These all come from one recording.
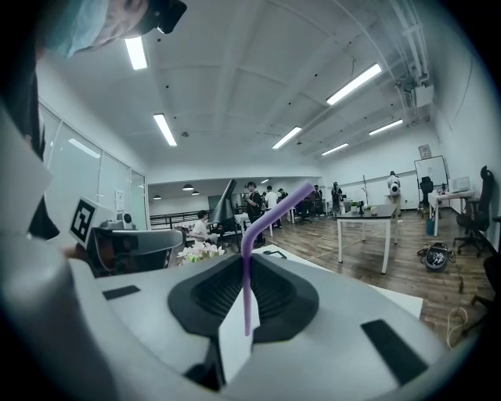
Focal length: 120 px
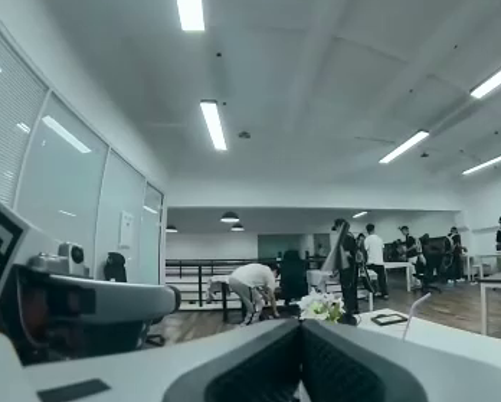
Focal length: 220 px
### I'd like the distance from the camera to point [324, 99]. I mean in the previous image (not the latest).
235 centimetres

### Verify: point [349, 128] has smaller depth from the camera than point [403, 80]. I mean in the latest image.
nope

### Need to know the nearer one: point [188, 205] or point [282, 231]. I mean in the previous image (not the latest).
point [282, 231]

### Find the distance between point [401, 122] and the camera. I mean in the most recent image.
353 centimetres

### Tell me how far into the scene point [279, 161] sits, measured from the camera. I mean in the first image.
530 centimetres

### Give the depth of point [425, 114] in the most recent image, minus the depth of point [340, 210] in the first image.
-90 centimetres

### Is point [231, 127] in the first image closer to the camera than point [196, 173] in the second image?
yep

